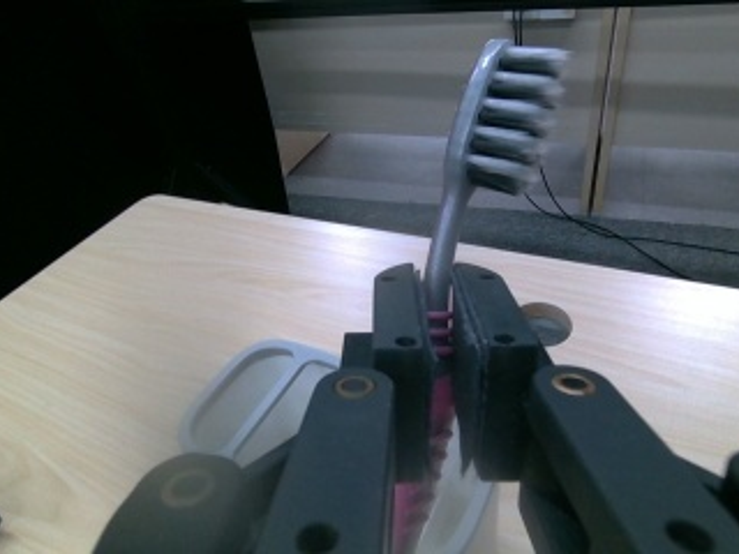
The distance from the camera to pixel (262, 252) is 554 mm.
Between pixel (506, 183) and pixel (35, 439), the one that lies farther from the camera is pixel (35, 439).
Looking at pixel (499, 386) and pixel (412, 81), the camera sits closer to pixel (499, 386).
